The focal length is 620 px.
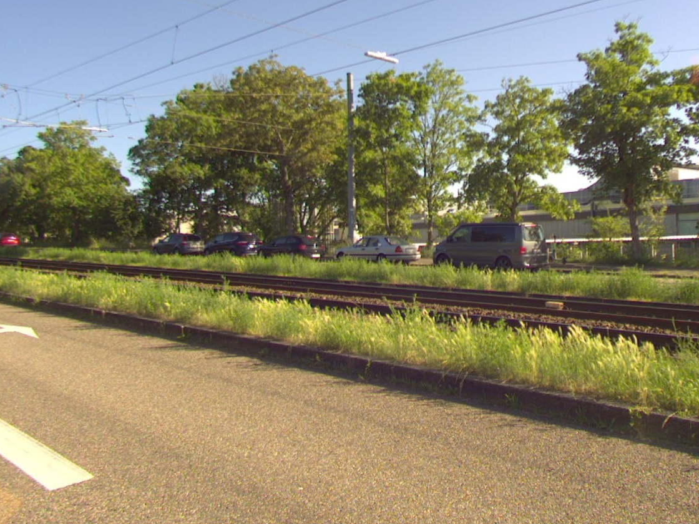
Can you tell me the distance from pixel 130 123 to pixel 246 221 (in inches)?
841

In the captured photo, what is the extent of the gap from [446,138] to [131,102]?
71.2 feet

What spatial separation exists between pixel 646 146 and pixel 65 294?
69.2 feet

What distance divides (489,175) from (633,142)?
10533 mm

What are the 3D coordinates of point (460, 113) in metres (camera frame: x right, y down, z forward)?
(7.49, -9.68, 40.64)

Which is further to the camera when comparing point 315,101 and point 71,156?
point 71,156

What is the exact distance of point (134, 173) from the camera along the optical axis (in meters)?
51.1

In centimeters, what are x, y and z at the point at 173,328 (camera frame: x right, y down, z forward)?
(-245, 90, 920)

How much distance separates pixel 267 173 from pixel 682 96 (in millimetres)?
38773

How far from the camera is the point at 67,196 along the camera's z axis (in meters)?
66.7

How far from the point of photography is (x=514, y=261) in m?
22.3

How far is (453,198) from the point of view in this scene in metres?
40.4

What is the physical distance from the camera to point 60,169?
6675cm

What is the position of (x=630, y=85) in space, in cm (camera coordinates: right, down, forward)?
(1189, -724, 2492)

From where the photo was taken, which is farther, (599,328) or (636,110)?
(636,110)

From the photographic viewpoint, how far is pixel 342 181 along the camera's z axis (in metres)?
41.4

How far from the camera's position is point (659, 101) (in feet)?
75.6

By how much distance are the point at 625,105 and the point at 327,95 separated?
24707mm

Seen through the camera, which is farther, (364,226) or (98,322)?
(364,226)

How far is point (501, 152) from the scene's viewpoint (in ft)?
111

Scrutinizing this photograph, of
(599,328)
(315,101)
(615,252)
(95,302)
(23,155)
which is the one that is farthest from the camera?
(23,155)

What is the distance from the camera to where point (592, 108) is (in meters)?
25.0

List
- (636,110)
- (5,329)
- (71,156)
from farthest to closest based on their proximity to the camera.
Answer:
(71,156), (636,110), (5,329)
